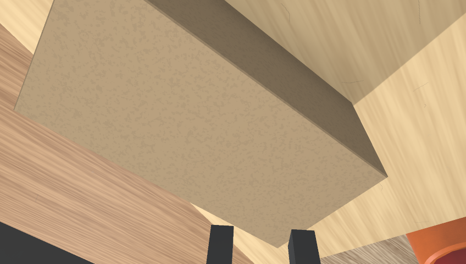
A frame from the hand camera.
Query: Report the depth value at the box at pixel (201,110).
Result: 16.4 cm.
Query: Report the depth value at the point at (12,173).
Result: 33.2 cm.
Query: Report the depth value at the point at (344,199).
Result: 19.7 cm.
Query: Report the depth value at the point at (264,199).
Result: 20.2 cm.
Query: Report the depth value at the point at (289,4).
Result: 21.4 cm.
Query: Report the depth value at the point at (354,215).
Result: 33.8 cm.
